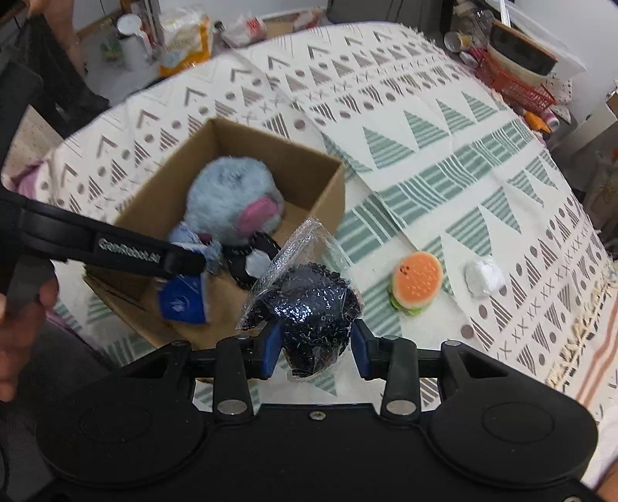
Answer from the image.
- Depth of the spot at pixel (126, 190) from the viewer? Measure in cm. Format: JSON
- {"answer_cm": 33.0}
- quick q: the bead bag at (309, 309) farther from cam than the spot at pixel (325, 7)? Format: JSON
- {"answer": false}
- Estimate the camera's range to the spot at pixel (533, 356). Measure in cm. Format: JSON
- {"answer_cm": 29.1}
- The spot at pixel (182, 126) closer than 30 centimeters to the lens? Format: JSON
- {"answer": false}
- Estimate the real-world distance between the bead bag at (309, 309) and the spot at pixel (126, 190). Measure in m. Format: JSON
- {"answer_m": 0.343}
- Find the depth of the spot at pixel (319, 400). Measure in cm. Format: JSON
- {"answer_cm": 25.9}
